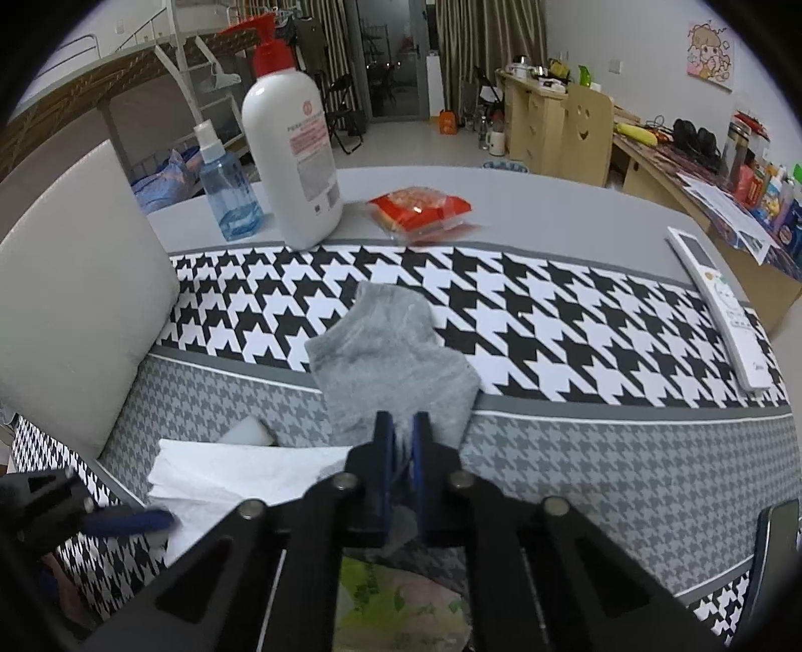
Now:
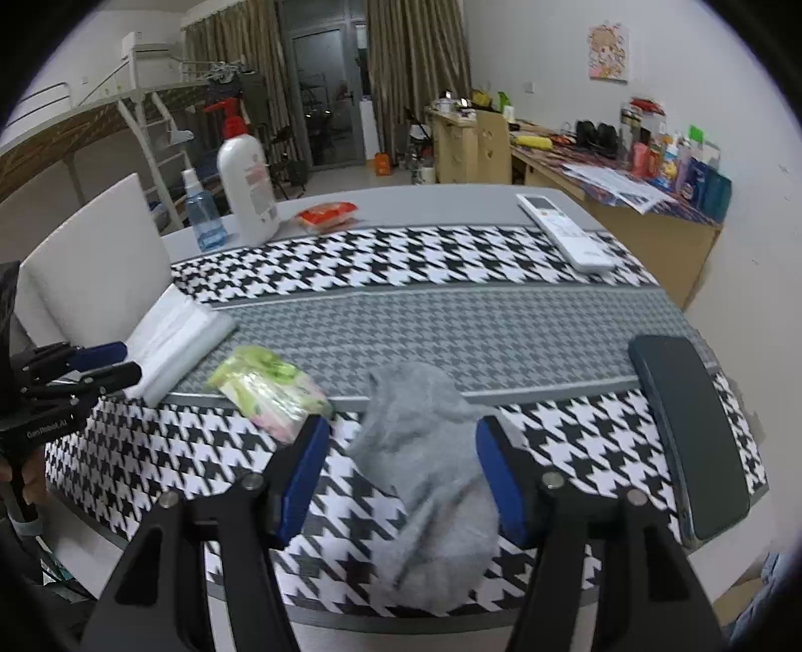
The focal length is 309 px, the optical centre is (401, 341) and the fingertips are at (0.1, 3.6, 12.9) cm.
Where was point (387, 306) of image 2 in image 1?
[540, 446]
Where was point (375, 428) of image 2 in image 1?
out of view
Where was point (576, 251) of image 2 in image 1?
[747, 358]
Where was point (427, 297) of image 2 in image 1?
[597, 435]
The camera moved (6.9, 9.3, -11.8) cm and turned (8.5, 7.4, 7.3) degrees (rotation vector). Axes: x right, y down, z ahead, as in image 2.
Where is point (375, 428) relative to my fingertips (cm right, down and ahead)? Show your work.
Same point in image 1: out of view, so can't triangulate
Estimated depth ≈ 15.8 cm
Right of the camera ≈ -1.4 cm
Down from the camera ≈ 4.6 cm
From the fingertips = (right, down, depth) - fingertips = (-1.4, 4.6, 15.8) - (0.1, 3.6, 12.9) = (-1.5, 1.0, 2.9) cm
Between the fingers? no
